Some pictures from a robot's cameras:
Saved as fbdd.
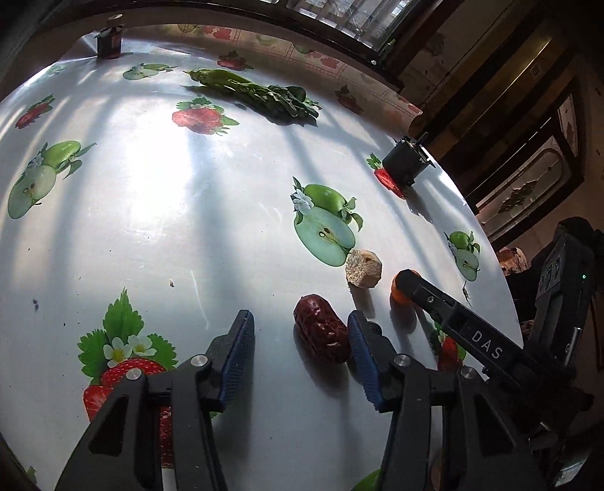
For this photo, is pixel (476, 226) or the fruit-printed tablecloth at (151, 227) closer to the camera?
the fruit-printed tablecloth at (151, 227)
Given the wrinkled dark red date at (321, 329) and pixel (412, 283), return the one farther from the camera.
pixel (412, 283)
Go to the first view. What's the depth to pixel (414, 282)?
15.8cm
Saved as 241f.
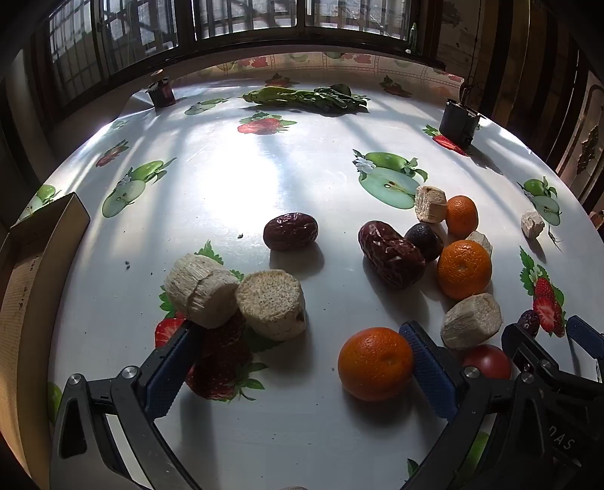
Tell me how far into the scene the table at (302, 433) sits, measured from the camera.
8.1cm
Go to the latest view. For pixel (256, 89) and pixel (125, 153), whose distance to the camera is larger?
pixel (256, 89)
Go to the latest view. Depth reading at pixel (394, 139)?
23.8cm
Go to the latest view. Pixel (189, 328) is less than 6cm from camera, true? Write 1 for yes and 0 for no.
0
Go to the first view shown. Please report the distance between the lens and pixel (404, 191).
31.8cm
